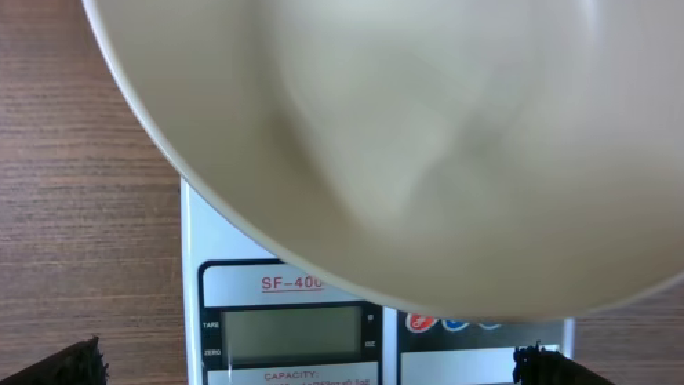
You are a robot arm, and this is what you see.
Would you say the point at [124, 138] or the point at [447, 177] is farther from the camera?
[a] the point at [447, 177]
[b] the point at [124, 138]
[b]
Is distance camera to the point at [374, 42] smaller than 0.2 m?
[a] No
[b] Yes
[b]
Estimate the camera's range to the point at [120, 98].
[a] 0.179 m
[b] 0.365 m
[a]
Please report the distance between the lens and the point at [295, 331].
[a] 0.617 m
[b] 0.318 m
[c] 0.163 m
[c]
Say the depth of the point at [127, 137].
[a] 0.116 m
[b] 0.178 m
[b]
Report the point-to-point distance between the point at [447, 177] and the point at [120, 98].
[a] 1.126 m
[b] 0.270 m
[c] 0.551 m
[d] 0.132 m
[d]
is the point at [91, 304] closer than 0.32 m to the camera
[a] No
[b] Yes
[b]
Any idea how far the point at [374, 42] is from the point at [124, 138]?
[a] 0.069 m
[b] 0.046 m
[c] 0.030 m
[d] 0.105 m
[d]
